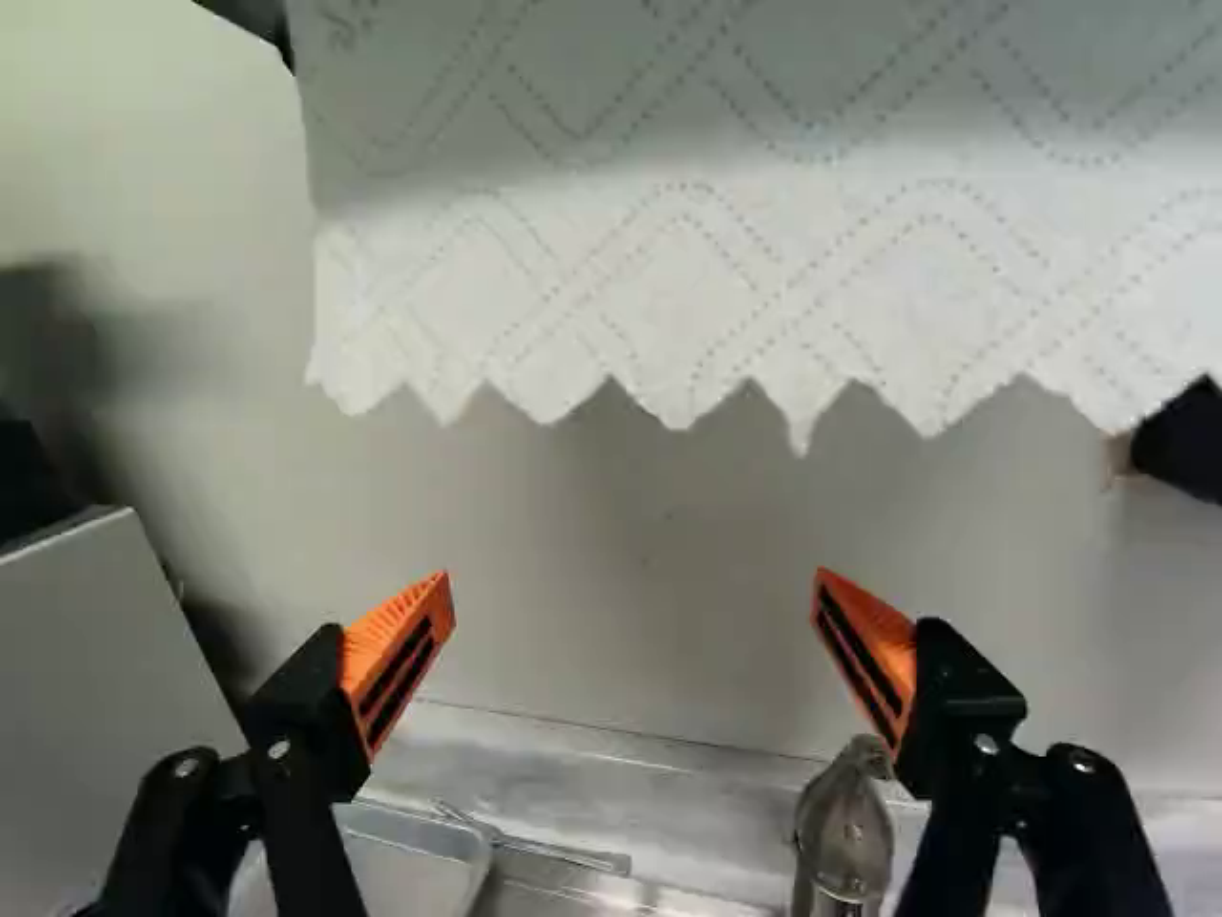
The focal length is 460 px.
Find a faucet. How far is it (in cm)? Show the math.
Location: (842, 822)
Edge pixels: (795, 826), (890, 826)
Span in the image = 890 - 795 = 95 px
Real span: about 4.5 cm
Distance = focal length * real span / span in the image = 460 * 4.5 / 95 = 21.8 cm
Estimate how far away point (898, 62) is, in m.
0.072
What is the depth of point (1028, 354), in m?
0.073
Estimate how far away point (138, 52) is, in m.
0.278
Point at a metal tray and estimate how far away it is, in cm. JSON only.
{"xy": [417, 864], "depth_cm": 38.2}
